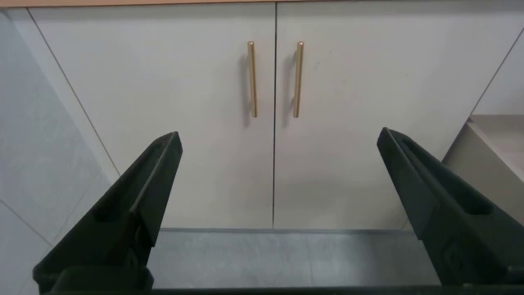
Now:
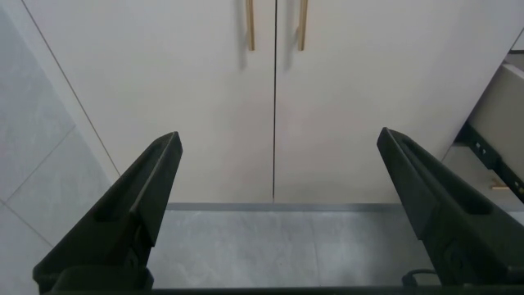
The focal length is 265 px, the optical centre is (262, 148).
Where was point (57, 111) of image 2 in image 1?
[86, 159]
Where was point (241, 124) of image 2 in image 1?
[245, 167]
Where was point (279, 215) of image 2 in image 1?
[278, 236]
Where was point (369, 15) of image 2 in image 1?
[353, 89]
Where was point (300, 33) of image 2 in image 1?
[295, 102]
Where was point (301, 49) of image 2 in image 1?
[296, 116]
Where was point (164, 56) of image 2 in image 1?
[179, 117]
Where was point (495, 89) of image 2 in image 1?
[466, 139]
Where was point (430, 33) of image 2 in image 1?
[405, 100]
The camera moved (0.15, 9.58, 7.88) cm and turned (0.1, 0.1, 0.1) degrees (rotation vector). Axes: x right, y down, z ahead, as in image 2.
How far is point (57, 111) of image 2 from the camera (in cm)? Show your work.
In image 1: (86, 159)
Lens distortion: small
Without the rotation = (86, 159) rotated by (-0.1, -0.1, -0.1) degrees = (85, 160)
Disparity in y = 160 - 111 = 49 px
Pixels from centre = 160 - 148 = 12 px
Depth = (focal length × move down - pixels from centre × move ahead) / disparity = (265 × 9.58 - 12 × 7.88) / 49 = (2538.7 - 94.56) / 49 = 2444.14 / 49 = 49.9 cm
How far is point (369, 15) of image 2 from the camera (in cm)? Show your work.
In image 1: (353, 89)
Lens distortion: small
Without the rotation = (353, 89) rotated by (-0.1, -0.1, -0.1) degrees = (352, 89)
Disparity in y = 89 - 15 = 74 px
Pixels from centre = 89 - 148 = -59 px
Depth = (focal length × move down - pixels from centre × move ahead) / disparity = (265 × 9.58 - (-59) × 7.88) / 74 = (2538.7 - (-464.92)) / 74 = 3003.62 / 74 = 40.6 cm
